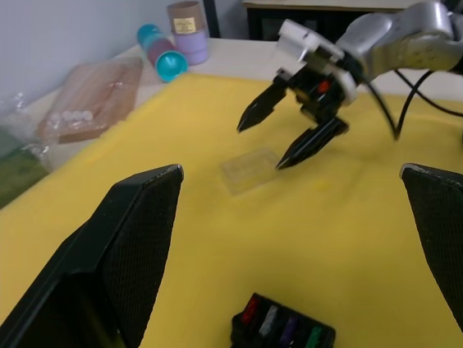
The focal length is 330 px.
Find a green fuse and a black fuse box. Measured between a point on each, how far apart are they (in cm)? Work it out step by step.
Green fuse: at (316, 331), depth ≈ 20.9 cm
Black fuse box: at (267, 323), depth ≈ 21.7 cm
Difference across the image ≈ 3.2 cm
Depth difference = 21.7 - 20.9 = 0.8 cm
Distance = √(difference across the image² + depth difference²) = √(3.2² + 0.8²) = 3.3 cm
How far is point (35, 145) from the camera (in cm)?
42.6
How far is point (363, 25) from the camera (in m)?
0.351
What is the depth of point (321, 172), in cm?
37.7
